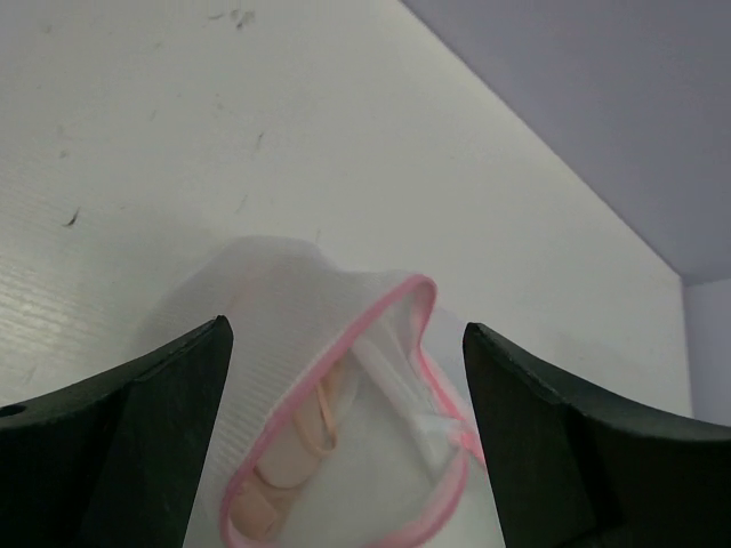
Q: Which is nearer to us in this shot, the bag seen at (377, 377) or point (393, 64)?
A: bag seen at (377, 377)
